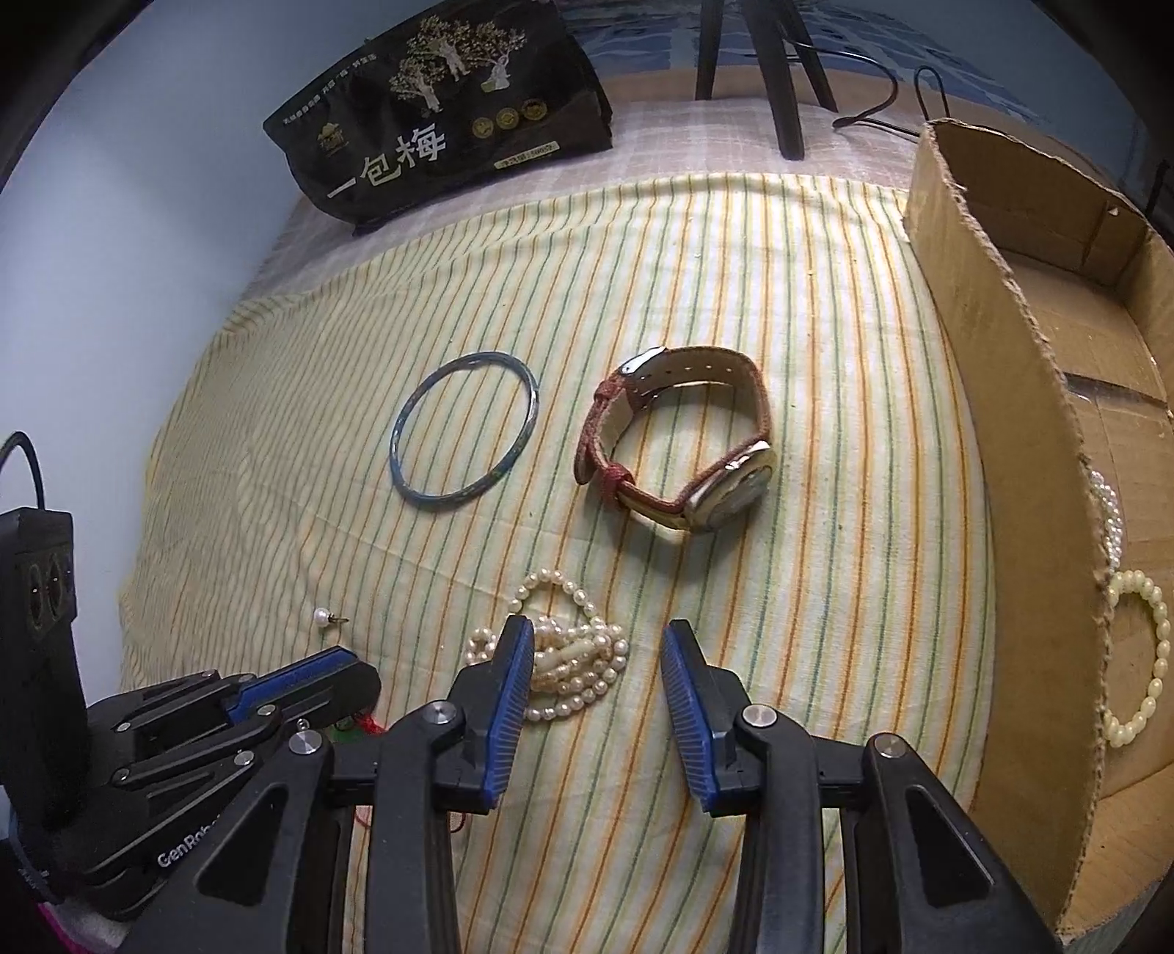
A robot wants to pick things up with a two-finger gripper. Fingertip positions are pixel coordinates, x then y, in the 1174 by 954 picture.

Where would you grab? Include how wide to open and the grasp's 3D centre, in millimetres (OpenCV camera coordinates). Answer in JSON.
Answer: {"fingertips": [[548, 475], [801, 411]], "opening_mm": 85, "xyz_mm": [26, -21, 138]}

